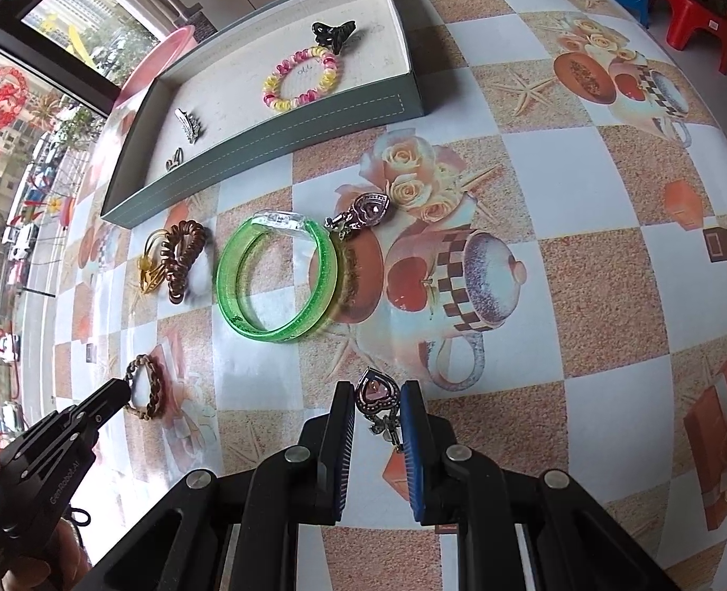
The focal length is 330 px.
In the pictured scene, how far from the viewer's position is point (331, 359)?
16.0 cm

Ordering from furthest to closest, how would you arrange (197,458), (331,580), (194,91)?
(194,91), (197,458), (331,580)

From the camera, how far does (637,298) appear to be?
114 mm

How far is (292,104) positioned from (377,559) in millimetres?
287

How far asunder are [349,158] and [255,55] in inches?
7.91

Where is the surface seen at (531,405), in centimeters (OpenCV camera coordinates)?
(7.4, 4.8, 12.4)

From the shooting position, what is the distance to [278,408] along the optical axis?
0.164m

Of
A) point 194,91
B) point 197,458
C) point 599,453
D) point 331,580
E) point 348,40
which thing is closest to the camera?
point 599,453

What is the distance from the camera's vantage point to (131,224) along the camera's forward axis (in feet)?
0.814

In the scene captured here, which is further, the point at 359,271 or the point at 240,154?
the point at 240,154

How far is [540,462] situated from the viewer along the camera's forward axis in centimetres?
11.7

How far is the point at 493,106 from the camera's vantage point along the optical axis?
0.522 feet

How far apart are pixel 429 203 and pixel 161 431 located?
238mm

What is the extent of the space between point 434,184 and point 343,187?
0.171 feet

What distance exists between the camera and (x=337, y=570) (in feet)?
0.436

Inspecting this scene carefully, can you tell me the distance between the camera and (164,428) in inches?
7.55

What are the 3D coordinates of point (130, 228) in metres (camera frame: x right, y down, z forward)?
(-0.230, -0.069, 0.255)

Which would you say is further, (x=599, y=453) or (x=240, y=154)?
(x=240, y=154)

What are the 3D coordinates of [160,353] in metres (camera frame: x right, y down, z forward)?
(-0.151, 0.041, 0.205)

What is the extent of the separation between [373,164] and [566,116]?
12.2cm

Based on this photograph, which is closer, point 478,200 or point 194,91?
point 478,200

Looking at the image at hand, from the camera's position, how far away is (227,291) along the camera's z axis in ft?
0.598

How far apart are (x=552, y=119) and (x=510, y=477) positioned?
18.4cm
